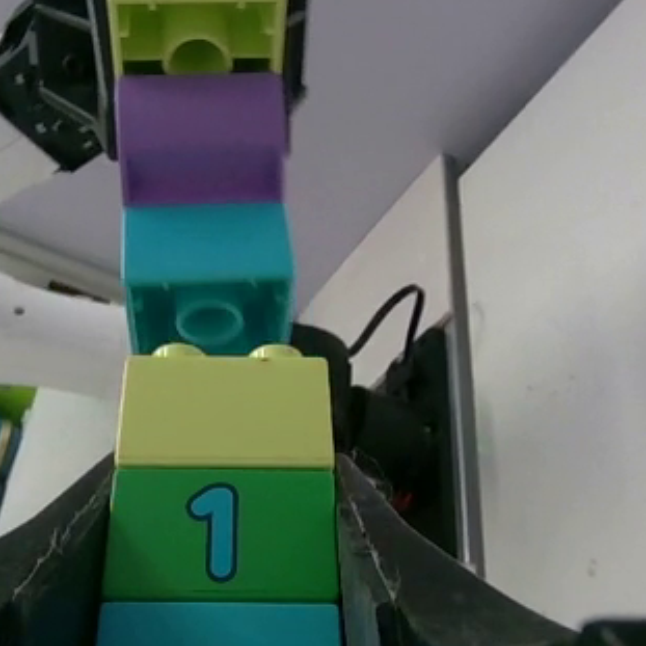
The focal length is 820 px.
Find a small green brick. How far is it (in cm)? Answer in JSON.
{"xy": [198, 534], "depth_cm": 11.3}
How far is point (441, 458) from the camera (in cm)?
56.0
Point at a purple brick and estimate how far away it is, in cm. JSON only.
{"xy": [204, 140], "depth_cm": 15.1}
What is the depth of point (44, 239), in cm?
84.3
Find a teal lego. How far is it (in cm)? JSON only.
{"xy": [208, 266], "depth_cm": 14.9}
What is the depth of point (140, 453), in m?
0.12
